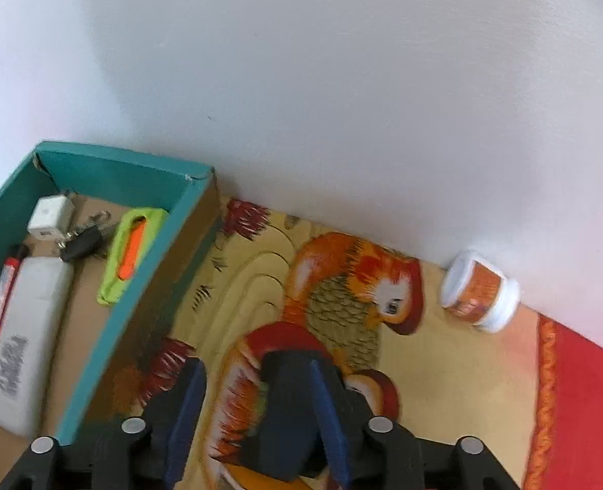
1. depth from camera for pixel (x=356, y=310)
(Unit: m) Leave out the unit.
0.195
2. depth from camera for pixel (x=128, y=443)
(Unit: m) Leave out the unit.
0.056
3. depth from camera for pixel (x=41, y=380)
(Unit: m) Leave out the unit.
0.136
4. depth from camera for pixel (x=269, y=149)
(Unit: m) Leave out the unit.
0.190
5. depth from camera for pixel (x=155, y=458)
(Unit: m) Leave out the unit.
0.057
6. depth from camera for pixel (x=427, y=182)
(Unit: m) Leave out the unit.
0.168
